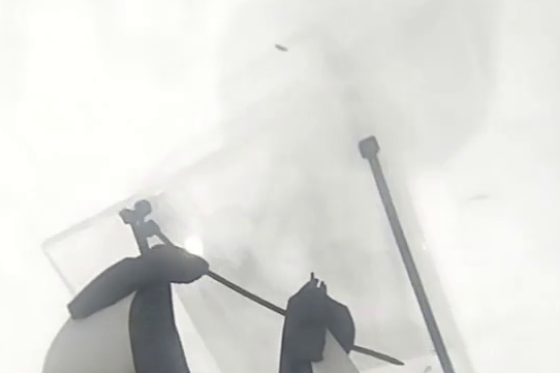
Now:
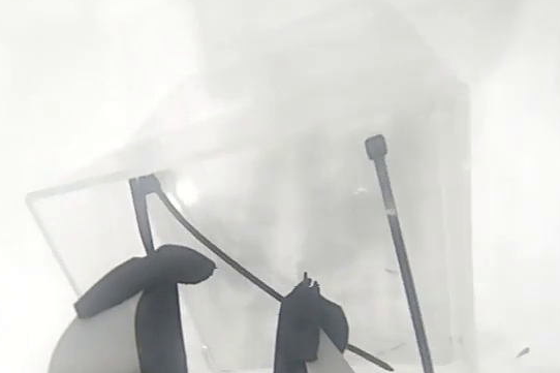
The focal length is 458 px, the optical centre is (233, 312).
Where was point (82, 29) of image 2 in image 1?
[44, 119]
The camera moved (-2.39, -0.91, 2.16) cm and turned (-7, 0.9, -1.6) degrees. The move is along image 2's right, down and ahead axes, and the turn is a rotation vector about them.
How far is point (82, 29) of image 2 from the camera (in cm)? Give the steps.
Same point in image 1: (44, 119)
Lens distortion: small
With the camera's turn undone = (44, 119) rotated by (7, -0.9, 1.6) degrees = (30, 42)
Shift in x = 30 - 82 = -52 px
Pixels from centre = 30 - 233 = -203 px
Depth = (focal length * move right - pixels from centre * move ahead) / shift = (458 * (-2.39) - (-203) * 2.16) / (-52) = (-1094.62 - (-438.48)) / (-52) = -656.14 / (-52) = 12.6 cm
